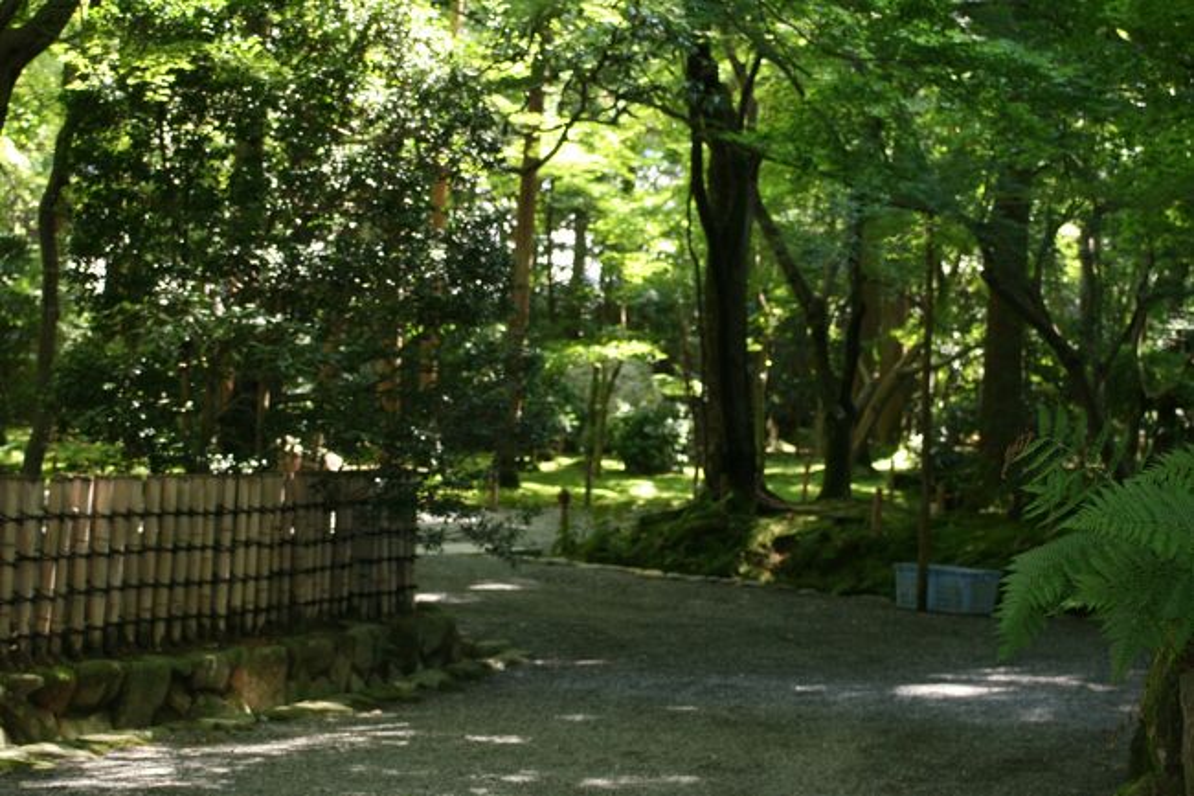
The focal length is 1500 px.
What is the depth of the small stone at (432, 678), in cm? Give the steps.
Opposite edges: (407, 680), (452, 680)
Physical size ≈ 35.2 cm
Apparent size = 452 - 407 = 45 px
Depth = focal length × physical size / apparent size = 1500 × 35.2 / 45 = 1173.3 cm
